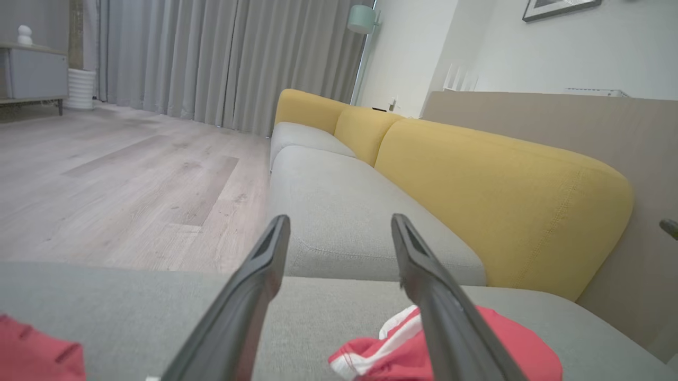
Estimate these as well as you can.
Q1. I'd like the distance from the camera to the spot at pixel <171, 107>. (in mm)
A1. The depth is 3010 millimetres.

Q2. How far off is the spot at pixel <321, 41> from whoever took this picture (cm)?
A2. 314.2 centimetres.

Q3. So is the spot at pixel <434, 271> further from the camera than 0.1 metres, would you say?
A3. no

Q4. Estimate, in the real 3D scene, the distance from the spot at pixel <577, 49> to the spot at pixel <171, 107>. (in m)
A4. Roughly 3.637 metres in a straight line.

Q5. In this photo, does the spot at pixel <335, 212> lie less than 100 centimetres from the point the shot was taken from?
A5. yes

